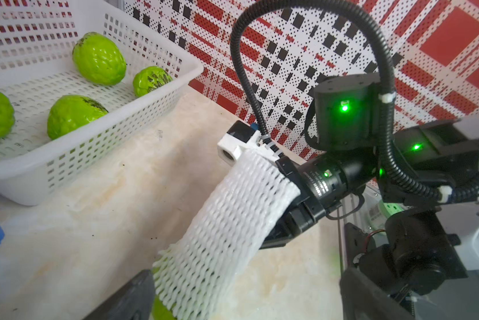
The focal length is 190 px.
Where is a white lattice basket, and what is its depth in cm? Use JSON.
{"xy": [23, 36], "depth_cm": 29.1}
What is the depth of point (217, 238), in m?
0.15
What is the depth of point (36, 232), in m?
0.20
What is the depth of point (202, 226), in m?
0.16
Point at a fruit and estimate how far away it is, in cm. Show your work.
Pixel: (98, 59)
Opposite edges: (83, 76), (115, 44)
Apparent span = √((115 − 83)² + (76 − 44)²) = 45 px
Physical span ≈ 7.4 cm
Depth = focal length × physical span / apparent span = 190 × 7.4 / 45 = 31.2 cm
